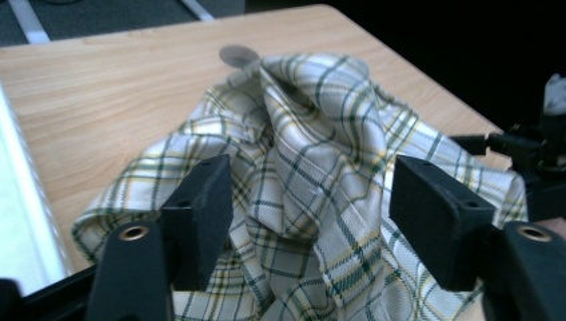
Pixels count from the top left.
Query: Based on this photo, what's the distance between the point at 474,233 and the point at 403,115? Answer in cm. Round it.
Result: Around 14 cm, point to point.
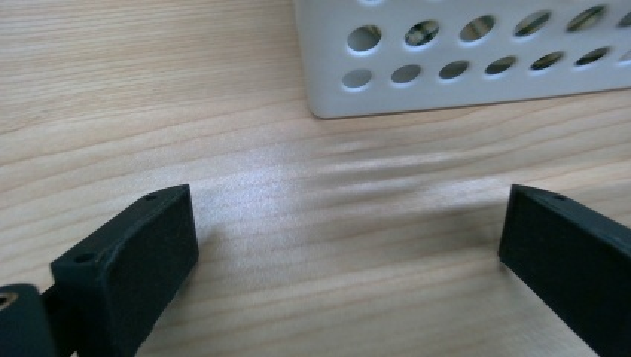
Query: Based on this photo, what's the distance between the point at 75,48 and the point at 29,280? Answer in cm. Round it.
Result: Around 9 cm, point to point.
